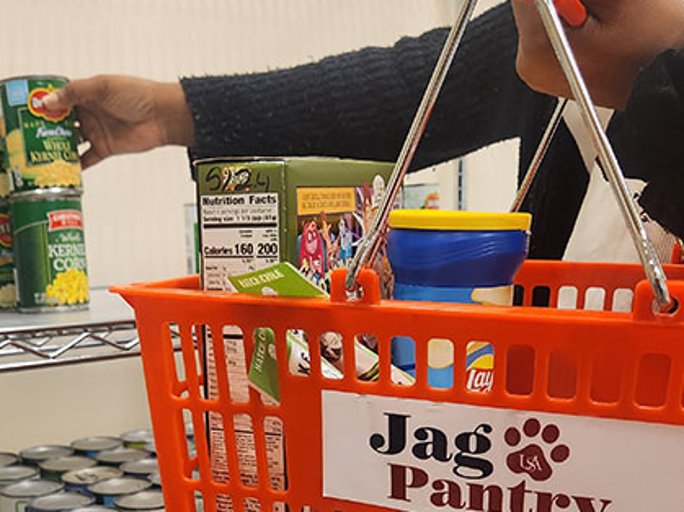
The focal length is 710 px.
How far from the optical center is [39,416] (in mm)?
1118

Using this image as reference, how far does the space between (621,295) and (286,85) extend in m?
0.45

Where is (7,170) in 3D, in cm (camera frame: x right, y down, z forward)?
(-40, -10, 79)

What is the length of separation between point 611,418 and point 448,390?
0.06 m

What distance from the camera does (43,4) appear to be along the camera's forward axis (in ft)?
3.51

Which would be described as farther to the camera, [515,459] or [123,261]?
[123,261]

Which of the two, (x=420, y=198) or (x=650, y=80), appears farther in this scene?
(x=420, y=198)

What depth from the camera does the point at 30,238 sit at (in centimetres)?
76

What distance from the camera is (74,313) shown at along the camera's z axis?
2.56 ft

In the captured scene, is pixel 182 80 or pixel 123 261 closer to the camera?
pixel 182 80

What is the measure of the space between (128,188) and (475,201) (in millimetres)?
803

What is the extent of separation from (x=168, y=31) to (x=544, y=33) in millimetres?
983

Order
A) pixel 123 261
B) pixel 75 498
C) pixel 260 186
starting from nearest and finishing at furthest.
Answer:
1. pixel 260 186
2. pixel 75 498
3. pixel 123 261

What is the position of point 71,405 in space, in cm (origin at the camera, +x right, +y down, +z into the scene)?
(-46, 25, 115)

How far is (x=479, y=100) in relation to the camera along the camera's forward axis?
861 millimetres

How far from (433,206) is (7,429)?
0.81 metres

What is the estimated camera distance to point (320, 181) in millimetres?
408

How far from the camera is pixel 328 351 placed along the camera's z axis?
383mm

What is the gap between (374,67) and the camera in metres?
0.89

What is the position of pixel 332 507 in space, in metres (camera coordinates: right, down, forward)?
(-0.01, 0.12, 0.35)

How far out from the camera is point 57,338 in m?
0.76

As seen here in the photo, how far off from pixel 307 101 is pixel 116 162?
450mm

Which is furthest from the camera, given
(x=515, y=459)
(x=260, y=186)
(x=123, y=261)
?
(x=123, y=261)
